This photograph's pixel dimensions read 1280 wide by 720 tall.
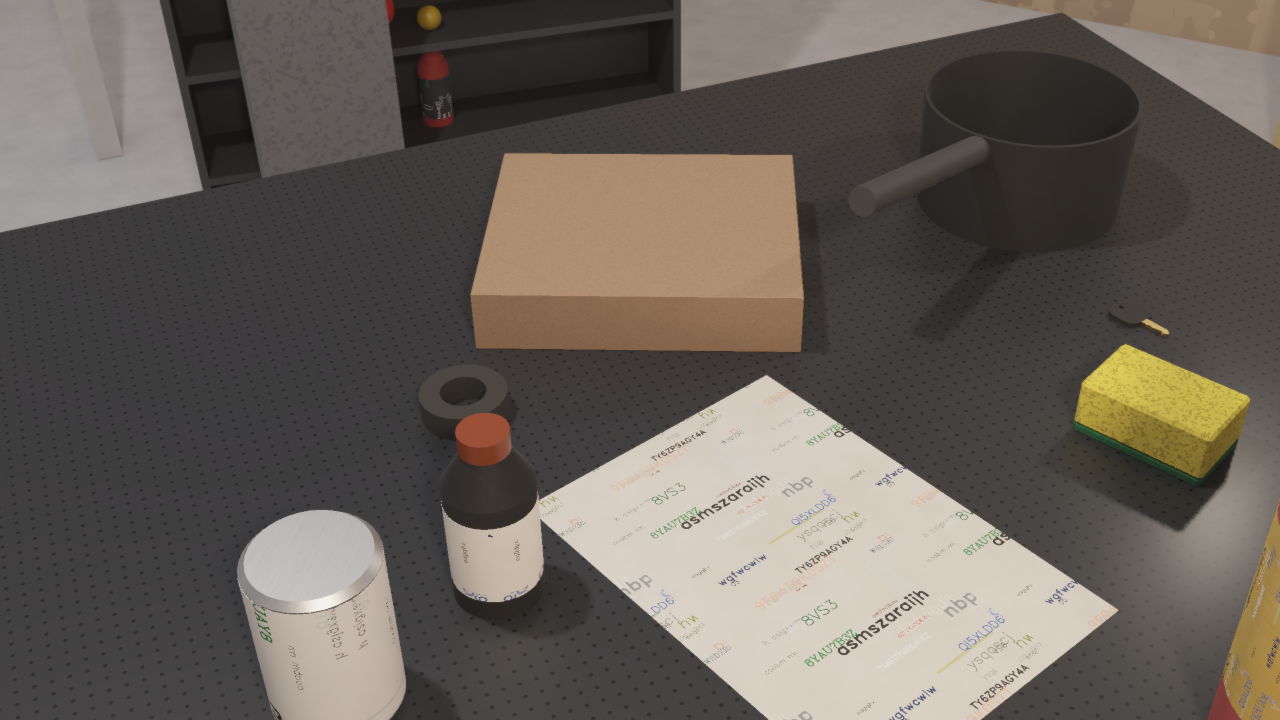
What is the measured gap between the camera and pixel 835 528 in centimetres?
91.3

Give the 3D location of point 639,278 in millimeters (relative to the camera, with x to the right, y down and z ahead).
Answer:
(0, -59, 1053)

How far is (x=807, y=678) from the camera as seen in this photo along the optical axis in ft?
2.683

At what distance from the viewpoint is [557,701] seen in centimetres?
80.8

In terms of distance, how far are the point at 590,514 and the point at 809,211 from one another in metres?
0.402

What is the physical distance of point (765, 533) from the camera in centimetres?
91.1

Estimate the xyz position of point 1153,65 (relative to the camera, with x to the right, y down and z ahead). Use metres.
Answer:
(1.089, -0.625, 3.109)

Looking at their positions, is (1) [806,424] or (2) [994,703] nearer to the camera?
(2) [994,703]

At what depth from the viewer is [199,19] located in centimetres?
240.4

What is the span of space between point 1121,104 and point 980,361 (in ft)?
0.969

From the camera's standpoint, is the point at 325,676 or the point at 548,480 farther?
the point at 548,480

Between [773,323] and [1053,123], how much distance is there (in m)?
0.381

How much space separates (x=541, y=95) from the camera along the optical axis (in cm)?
262.0

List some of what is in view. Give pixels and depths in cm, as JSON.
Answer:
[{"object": "sponge", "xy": [1161, 414], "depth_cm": 93.4}]

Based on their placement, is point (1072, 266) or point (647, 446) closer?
point (647, 446)

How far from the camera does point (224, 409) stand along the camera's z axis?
3.345 ft

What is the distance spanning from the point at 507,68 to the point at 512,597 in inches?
74.16

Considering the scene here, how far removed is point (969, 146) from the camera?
43.24 inches
